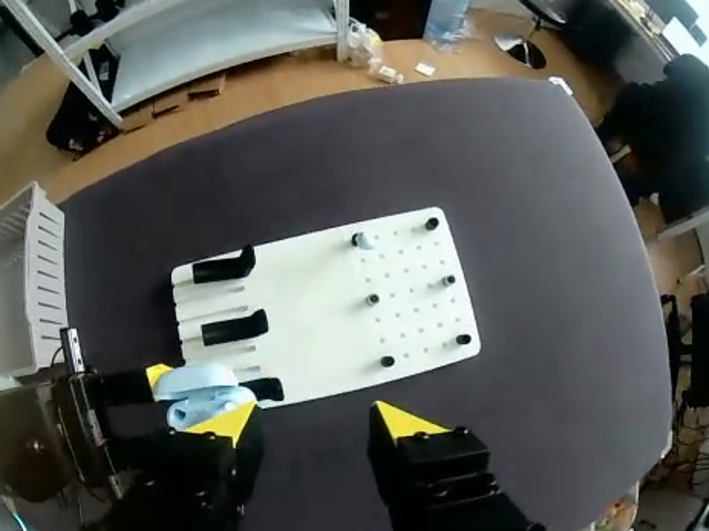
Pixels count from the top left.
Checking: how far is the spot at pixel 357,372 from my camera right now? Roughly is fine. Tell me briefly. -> I'd say 296 mm.
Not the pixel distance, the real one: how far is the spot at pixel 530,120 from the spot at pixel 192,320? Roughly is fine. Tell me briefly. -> I get 522 mm.
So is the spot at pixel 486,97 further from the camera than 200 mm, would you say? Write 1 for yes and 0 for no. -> 1
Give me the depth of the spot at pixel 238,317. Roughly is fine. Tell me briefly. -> It's 301 mm away.
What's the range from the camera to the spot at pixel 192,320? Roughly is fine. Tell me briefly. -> About 297 mm.
